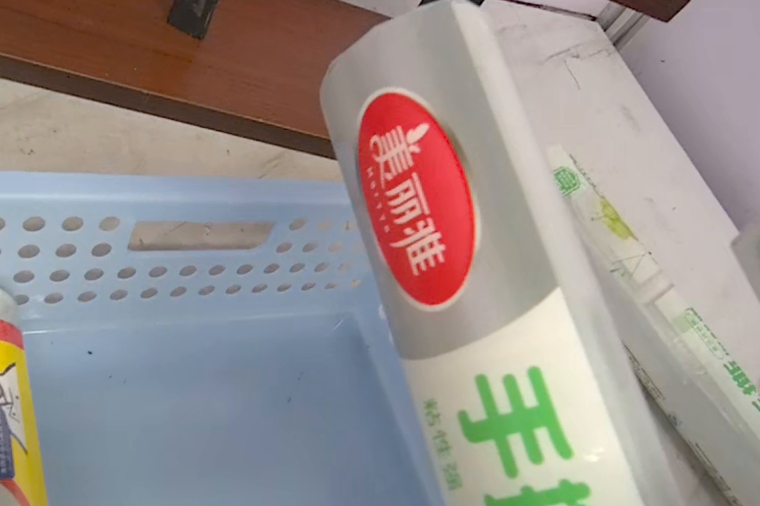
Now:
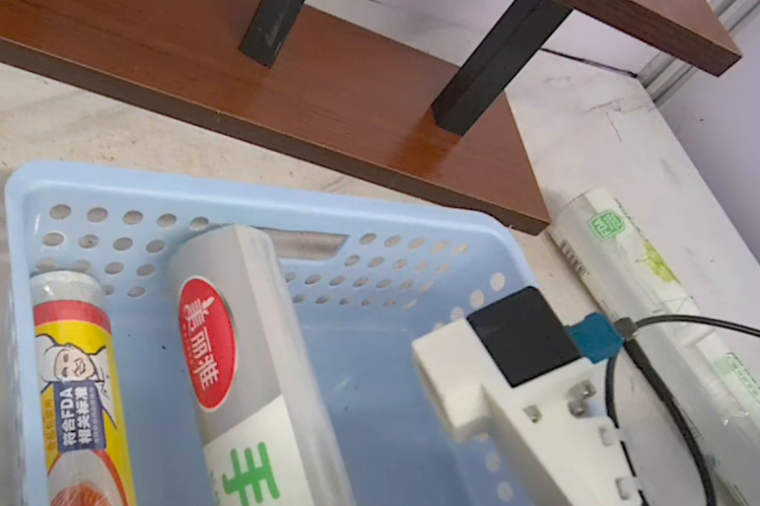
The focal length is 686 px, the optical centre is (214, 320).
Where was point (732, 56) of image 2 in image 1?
[680, 0]
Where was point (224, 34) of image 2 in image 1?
[151, 6]
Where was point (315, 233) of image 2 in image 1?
[239, 223]
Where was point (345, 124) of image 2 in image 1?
[284, 95]
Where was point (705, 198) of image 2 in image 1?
[667, 143]
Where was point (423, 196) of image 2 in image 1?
hidden
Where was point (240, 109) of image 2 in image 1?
[170, 87]
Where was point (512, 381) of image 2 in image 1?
moved
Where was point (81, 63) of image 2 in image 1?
out of view
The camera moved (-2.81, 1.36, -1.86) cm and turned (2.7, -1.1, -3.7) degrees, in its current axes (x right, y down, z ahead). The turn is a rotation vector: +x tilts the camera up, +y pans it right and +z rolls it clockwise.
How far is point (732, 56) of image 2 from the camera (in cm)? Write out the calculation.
Same point in image 1: (680, 0)
Lens distortion: small, but non-square pixels can throw off triangulation
Depth by eye ≈ 40.2 cm
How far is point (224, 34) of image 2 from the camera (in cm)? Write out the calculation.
Same point in image 1: (151, 6)
Lens distortion: small, but non-square pixels can throw off triangulation
Depth by eye ≈ 47.1 cm
